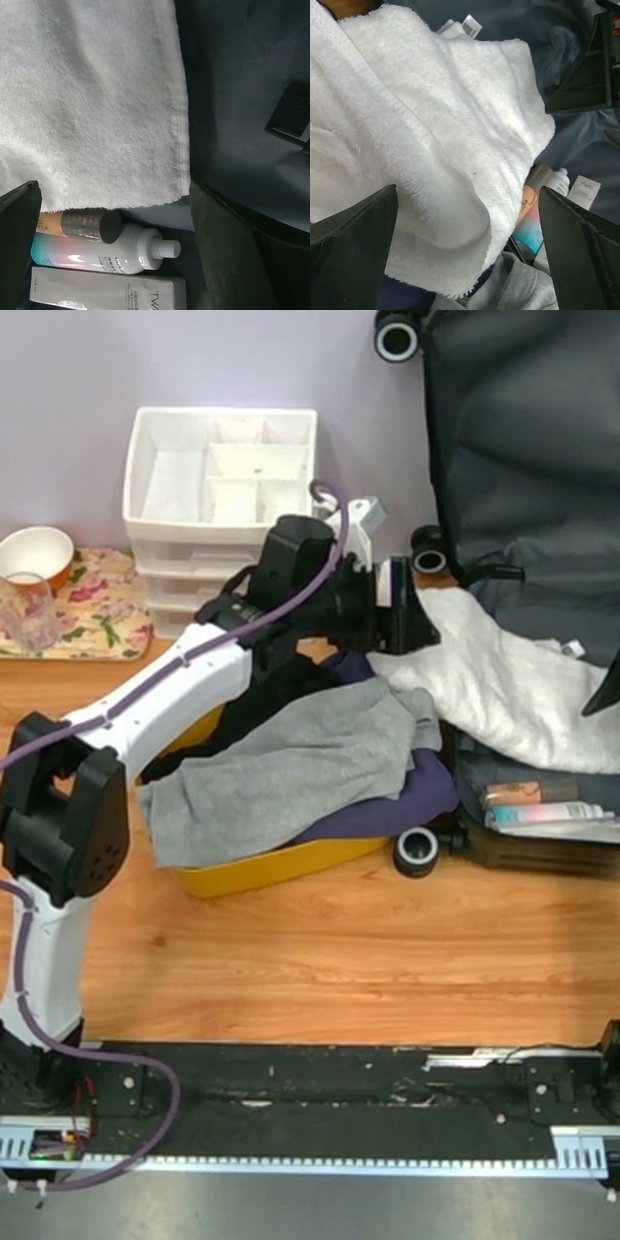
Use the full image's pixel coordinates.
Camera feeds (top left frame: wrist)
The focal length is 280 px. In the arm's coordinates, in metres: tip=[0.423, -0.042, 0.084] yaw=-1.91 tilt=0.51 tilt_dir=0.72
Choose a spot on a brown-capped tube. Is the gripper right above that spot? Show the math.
Brown-capped tube: pixel (79, 223)
Spot straight below the gripper: (138, 140)
Error right in the image ~ -0.041 m
Error up in the image ~ -0.083 m
Image right, in the arm's axes = (cos(yaw), sin(yaw)) = (cos(-1.91), sin(-1.91)) = (-0.333, -0.943)
Image up, in the arm's axes = (-sin(yaw), cos(yaw)) = (0.943, -0.333)
Move = error right * image right + error up * image up = -0.041 * (-0.333, -0.943) + (-0.083) * (0.943, -0.333) = (-0.065, 0.066) m
New position = tip + move = (0.423, -0.042) + (-0.065, 0.066) = (0.358, 0.024) m
Distance to move = sqrt((-0.065)**2 + 0.066**2) = 0.093 m
Lined up (within 0.02 m)? 0.093 >= 0.02, so no
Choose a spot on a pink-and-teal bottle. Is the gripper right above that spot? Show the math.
Pink-and-teal bottle: pixel (101, 254)
Spot straight below the gripper: (138, 140)
Error right in the image ~ -0.020 m
Error up in the image ~ -0.110 m
Image right, in the arm's axes = (cos(yaw), sin(yaw)) = (cos(-1.91), sin(-1.91)) = (-0.333, -0.943)
Image up, in the arm's axes = (-sin(yaw), cos(yaw)) = (0.943, -0.333)
Move = error right * image right + error up * image up = -0.020 * (-0.333, -0.943) + (-0.110) * (0.943, -0.333) = (-0.097, 0.055) m
New position = tip + move = (0.423, -0.042) + (-0.097, 0.055) = (0.326, 0.013) m
Distance to move = sqrt((-0.097)**2 + 0.055**2) = 0.112 m
Lined up (within 0.02 m)? 0.112 >= 0.02, so no
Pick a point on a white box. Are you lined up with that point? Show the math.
White box: pixel (108, 291)
Spot straight below the gripper: (138, 140)
Error right in the image ~ -0.007 m
Error up in the image ~ -0.136 m
Image right, in the arm's axes = (cos(yaw), sin(yaw)) = (cos(-1.91), sin(-1.91)) = (-0.333, -0.943)
Image up, in the arm's axes = (-sin(yaw), cos(yaw)) = (0.943, -0.333)
Move = error right * image right + error up * image up = -0.007 * (-0.333, -0.943) + (-0.136) * (0.943, -0.333) = (-0.126, 0.052) m
New position = tip + move = (0.423, -0.042) + (-0.126, 0.052) = (0.297, 0.010) m
Distance to move = sqrt((-0.126)**2 + 0.052**2) = 0.136 m
Lined up (within 0.02 m)? 0.136 >= 0.02, so no
